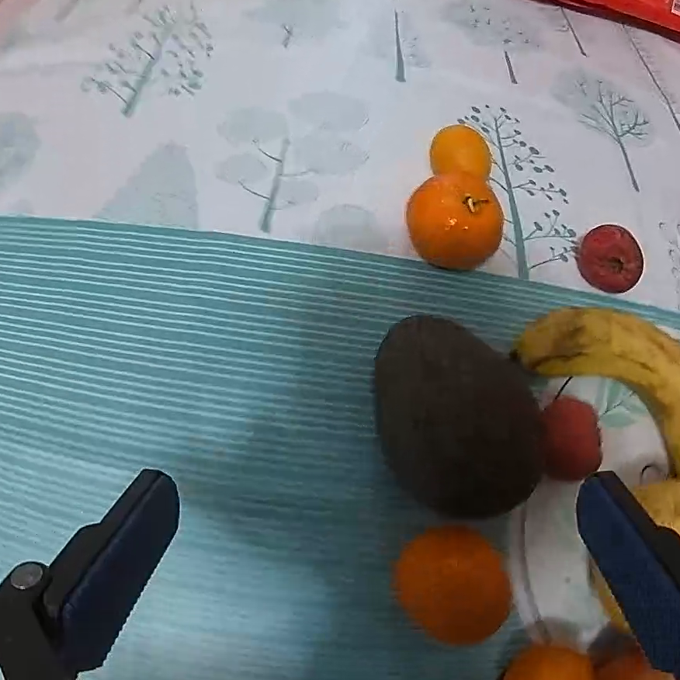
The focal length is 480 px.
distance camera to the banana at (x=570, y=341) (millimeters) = 191
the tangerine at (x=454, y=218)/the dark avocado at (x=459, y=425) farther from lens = tangerine
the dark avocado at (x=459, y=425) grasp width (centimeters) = 5.6
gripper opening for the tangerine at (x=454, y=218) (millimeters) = 43
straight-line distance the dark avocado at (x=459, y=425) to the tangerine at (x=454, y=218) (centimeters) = 9.2
